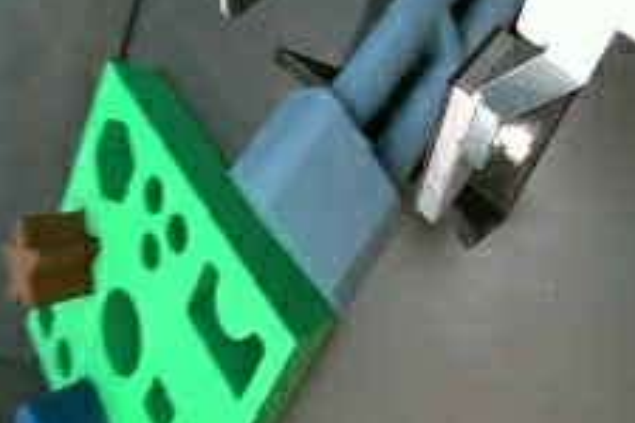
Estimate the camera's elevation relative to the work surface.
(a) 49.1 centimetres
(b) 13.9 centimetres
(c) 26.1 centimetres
(c)
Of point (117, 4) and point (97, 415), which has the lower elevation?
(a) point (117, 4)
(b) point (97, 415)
(a)
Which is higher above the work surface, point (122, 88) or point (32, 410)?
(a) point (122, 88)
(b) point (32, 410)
(b)
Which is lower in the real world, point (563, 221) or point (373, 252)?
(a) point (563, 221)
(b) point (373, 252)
(a)
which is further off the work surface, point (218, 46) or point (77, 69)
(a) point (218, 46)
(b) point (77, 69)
(b)
